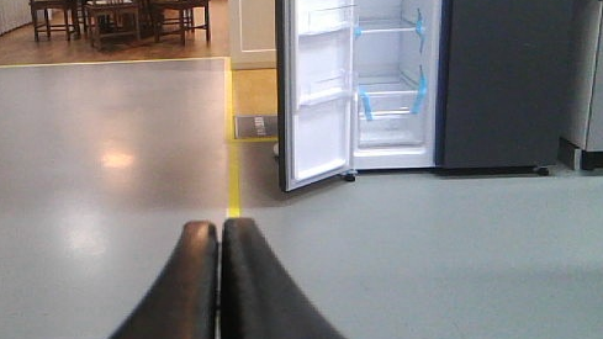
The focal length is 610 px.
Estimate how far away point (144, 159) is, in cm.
293.0
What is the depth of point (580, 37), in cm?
251.0
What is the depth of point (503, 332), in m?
1.552
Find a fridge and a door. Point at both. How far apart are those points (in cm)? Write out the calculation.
Fridge: at (509, 4), depth ≈ 236.3 cm
Door: at (318, 30), depth ≈ 220.3 cm
Offset in the image plane ≈ 76.5 cm
Depth offset = 236.3 - 220.3 = 16.0 cm
Straight-line distance = sqrt(offset in the image plane^2 + depth offset^2) = sqrt(76.5^2 + 16.0^2) = 78.2 cm
